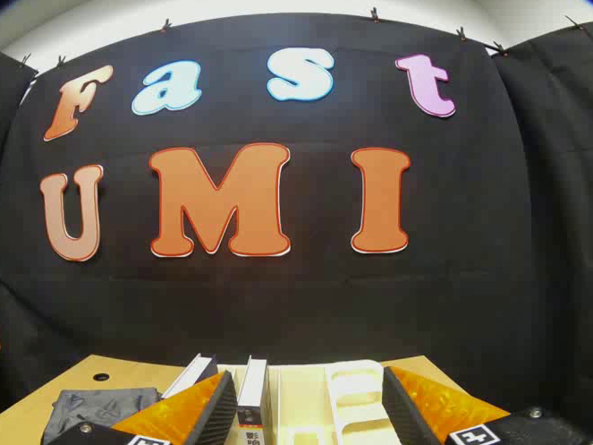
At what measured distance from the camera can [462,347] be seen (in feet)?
2.353

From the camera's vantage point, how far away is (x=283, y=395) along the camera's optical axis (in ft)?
1.392

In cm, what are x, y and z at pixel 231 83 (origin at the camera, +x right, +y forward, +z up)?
(-16.3, 63.5, 40.3)

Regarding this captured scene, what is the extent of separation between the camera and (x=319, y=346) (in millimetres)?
704

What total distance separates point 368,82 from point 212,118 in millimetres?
402

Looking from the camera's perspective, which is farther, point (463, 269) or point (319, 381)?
point (463, 269)

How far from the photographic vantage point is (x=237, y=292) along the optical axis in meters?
0.680

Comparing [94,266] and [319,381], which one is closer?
[319,381]

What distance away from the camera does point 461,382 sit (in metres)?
0.727

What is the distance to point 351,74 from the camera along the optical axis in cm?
64.1

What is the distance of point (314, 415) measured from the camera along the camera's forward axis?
0.422 meters

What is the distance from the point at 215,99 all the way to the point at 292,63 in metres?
0.224

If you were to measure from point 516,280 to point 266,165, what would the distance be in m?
0.841

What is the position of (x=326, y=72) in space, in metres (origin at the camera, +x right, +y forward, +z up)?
(0.074, 0.643, 0.439)

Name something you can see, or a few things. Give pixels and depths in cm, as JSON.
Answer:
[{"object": "white bookshelf", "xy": [362, 423], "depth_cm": 29.0}]

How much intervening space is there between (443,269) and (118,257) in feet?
2.895

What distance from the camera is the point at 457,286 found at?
696 mm
